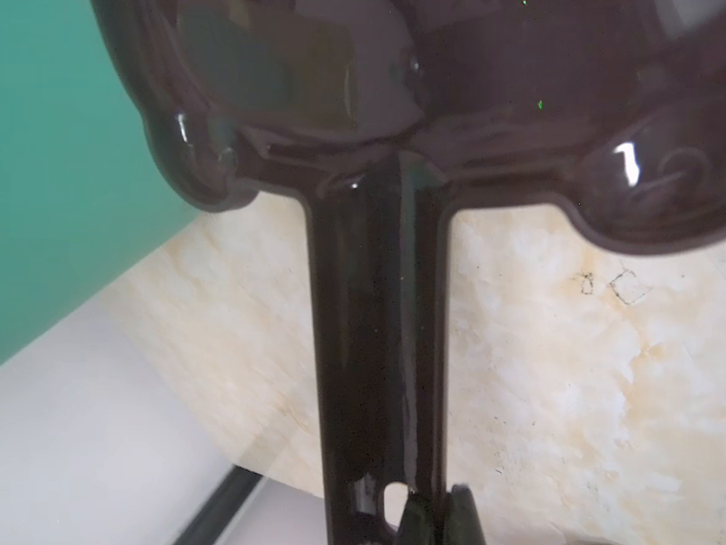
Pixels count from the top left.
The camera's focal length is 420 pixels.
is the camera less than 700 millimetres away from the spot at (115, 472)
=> yes
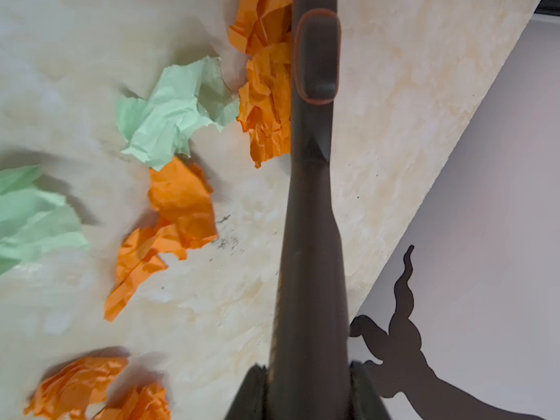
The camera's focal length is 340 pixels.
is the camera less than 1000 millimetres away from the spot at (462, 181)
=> yes
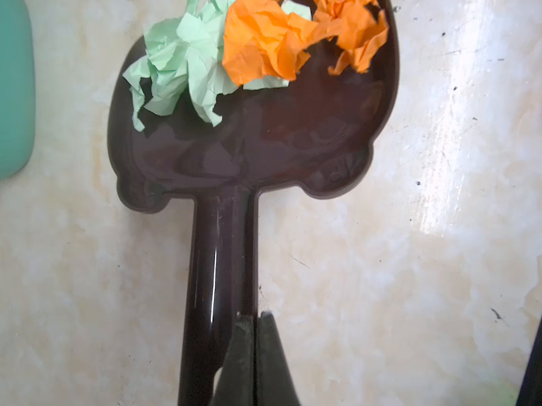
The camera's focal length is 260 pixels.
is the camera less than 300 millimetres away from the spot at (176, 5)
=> yes
